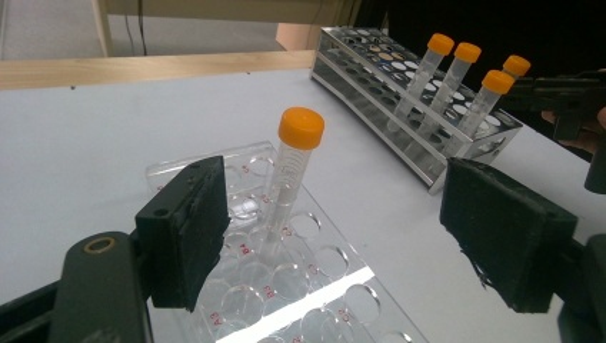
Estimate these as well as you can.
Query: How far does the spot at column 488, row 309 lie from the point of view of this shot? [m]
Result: 0.238m
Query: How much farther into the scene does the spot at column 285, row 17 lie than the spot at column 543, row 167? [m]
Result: 1.228m
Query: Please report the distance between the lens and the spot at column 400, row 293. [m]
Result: 0.231m
